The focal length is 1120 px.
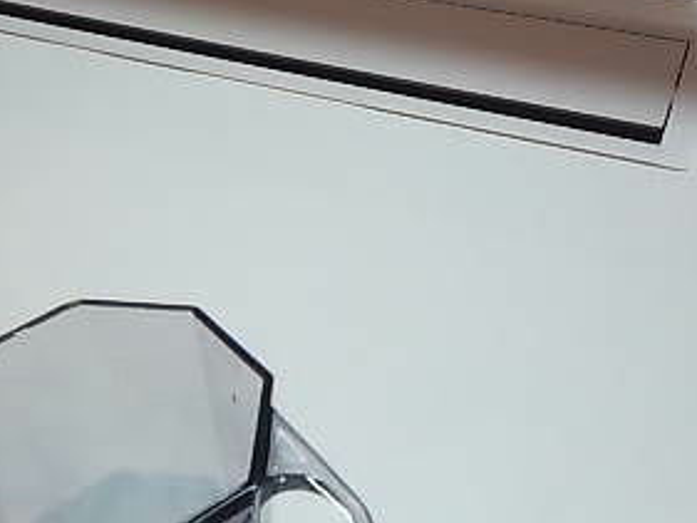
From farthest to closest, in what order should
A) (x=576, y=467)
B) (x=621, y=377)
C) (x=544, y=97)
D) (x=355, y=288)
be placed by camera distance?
(x=544, y=97) > (x=355, y=288) > (x=621, y=377) > (x=576, y=467)

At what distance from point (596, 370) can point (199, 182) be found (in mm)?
188

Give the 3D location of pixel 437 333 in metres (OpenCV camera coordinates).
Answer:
(0.033, 0.027, 0.425)

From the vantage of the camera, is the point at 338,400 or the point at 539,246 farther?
the point at 539,246

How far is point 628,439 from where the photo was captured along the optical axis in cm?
38.9

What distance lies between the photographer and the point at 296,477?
244mm

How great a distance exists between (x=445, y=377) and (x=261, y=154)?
6.10 inches

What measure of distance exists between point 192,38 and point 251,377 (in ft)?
1.184

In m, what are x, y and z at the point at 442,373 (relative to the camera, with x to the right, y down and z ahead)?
(0.034, 0.040, 0.410)

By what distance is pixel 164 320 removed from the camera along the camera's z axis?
27.9 cm

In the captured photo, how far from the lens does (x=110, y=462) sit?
0.997 ft

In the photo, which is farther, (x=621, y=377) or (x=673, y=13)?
(x=673, y=13)

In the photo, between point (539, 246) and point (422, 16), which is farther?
point (422, 16)

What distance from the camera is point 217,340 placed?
27.0cm

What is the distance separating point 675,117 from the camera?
0.537 metres

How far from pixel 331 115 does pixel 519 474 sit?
0.220m

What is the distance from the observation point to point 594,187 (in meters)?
0.496

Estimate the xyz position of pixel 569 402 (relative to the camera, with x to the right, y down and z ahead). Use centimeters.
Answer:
(7.6, 4.9, 40.1)

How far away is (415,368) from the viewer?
41.1 centimetres

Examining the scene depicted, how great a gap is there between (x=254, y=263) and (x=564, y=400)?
5.23 inches

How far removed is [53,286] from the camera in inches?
17.30

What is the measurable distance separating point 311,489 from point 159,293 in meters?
0.206

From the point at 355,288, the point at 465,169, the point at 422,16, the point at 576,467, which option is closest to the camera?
the point at 576,467
